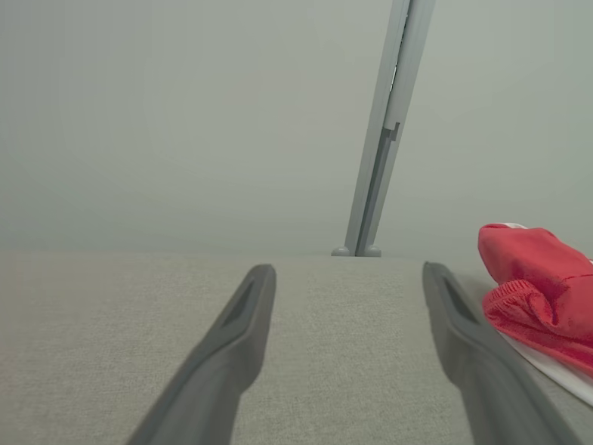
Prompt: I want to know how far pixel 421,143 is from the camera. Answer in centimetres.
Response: 71.5 cm.

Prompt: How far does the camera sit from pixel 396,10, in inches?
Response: 24.0 in.

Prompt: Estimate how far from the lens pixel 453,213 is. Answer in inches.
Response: 31.1 in.

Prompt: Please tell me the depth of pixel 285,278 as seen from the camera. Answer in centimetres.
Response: 38.7 cm.

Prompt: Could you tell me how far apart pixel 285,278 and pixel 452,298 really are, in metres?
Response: 0.309 m.

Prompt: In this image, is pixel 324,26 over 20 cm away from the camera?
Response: Yes.

